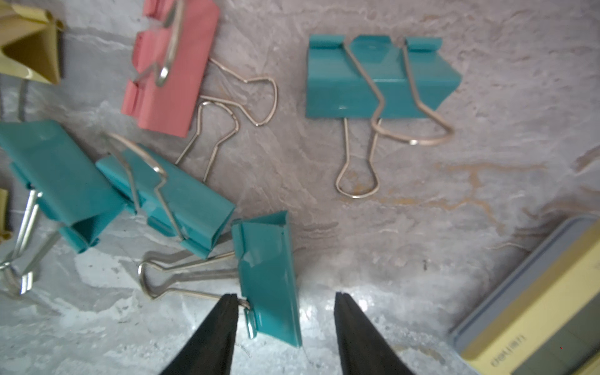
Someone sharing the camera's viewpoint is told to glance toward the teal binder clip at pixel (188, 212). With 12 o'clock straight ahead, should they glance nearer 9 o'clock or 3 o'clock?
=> 9 o'clock
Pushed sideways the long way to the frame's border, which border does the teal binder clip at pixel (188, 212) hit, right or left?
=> right
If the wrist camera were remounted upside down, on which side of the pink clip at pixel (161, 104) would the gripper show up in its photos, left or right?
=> left
